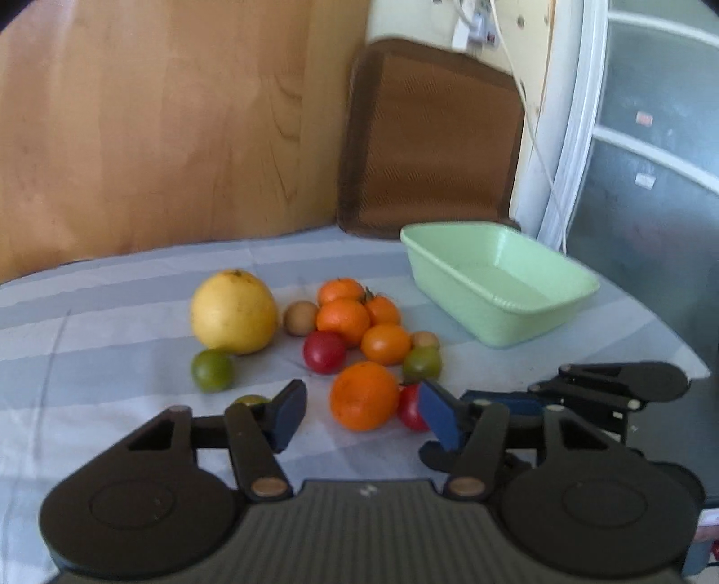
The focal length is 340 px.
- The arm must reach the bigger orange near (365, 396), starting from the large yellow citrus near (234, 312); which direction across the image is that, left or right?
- right
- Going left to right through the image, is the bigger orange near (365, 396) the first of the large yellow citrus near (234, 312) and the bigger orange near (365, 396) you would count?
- no
